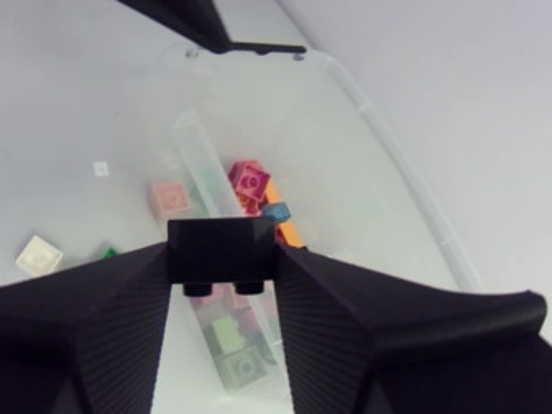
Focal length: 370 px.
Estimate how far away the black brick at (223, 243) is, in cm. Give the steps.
Physical span: about 1.8 cm
Opposite edges: (223, 217), (225, 283)
Span in pixels = sqrt((225 - 223)^2 + (283 - 217)^2) = 66 px
Distance = focal length * physical span / span in pixels = 370 * 1.8 / 66 = 10.1 cm
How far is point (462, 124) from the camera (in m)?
0.488
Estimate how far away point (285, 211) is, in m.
0.401
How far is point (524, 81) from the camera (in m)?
0.389
